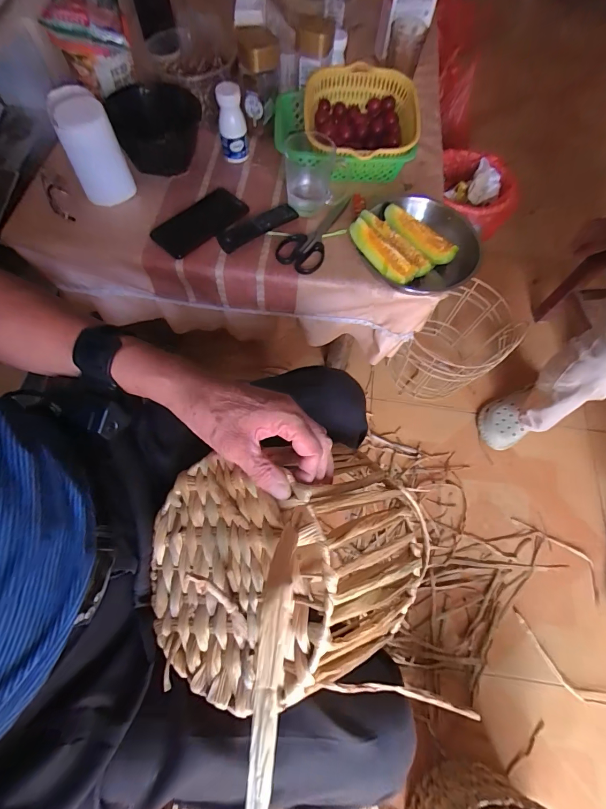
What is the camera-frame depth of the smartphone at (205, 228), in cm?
62.3
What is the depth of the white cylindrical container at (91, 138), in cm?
59.2
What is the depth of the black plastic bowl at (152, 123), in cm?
64.9
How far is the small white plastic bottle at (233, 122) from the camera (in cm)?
65.0
